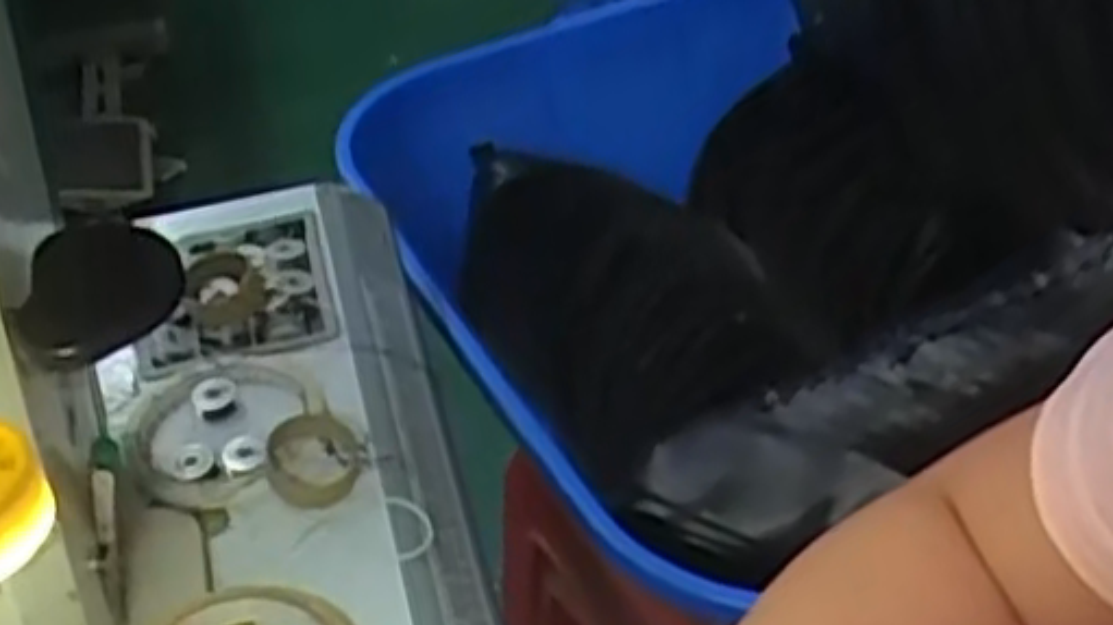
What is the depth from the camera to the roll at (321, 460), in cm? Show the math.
Opposite edges: (265, 460), (365, 460)
Real size across the view ≈ 4.3 cm
Apparent size = 365 - 265 = 100 px
Focal length ≈ 1380 px
Depth = focal length × real size / apparent size = 1380 × 4.3 / 100 = 59.3 cm
